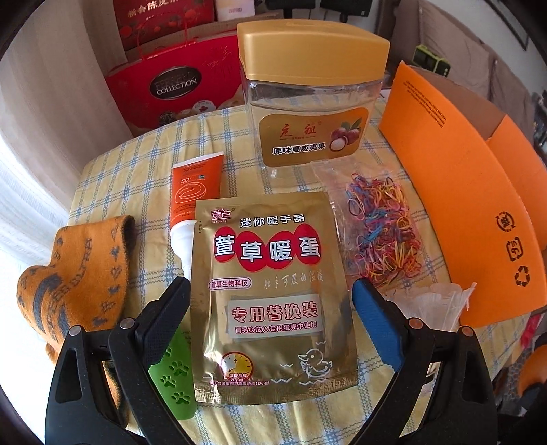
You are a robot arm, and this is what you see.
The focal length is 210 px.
Find the depth of the jar at (307, 99). (in m) Just the number.

0.11

Would you say the gold packet at (273, 294) sits under 0.04 meters away from the camera? Reply YES or NO.

NO

Is the orange tube at (192, 195) less than 0.07 meters from the camera? Reply YES or NO.

NO

